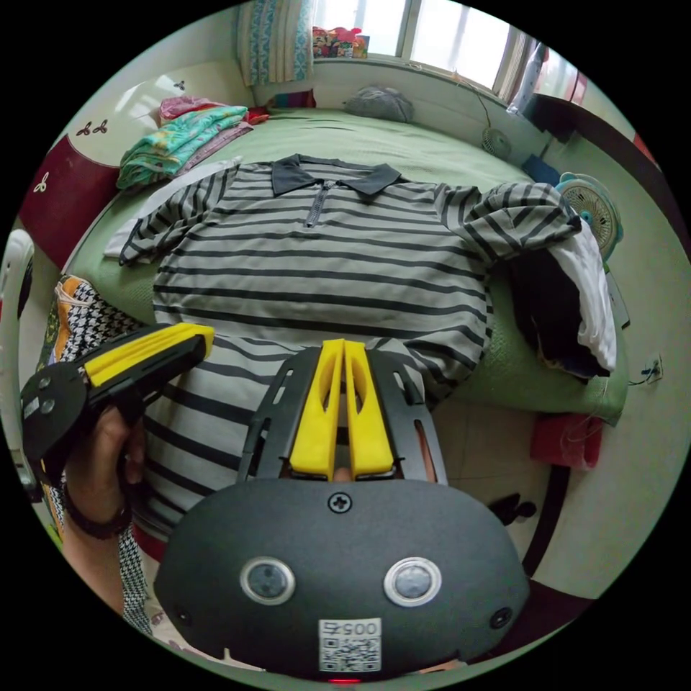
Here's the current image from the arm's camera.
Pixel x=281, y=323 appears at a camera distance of 24.8 centimeters.
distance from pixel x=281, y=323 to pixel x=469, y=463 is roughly 79.8 centimeters
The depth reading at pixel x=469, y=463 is 60.3 centimeters.
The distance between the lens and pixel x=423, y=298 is 24.1 centimeters.
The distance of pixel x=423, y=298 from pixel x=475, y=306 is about 7.4 centimeters.
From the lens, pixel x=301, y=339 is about 24.8 centimeters away.
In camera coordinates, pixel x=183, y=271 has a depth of 24.9 centimeters.
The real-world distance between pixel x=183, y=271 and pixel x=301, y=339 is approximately 24.0 centimeters.
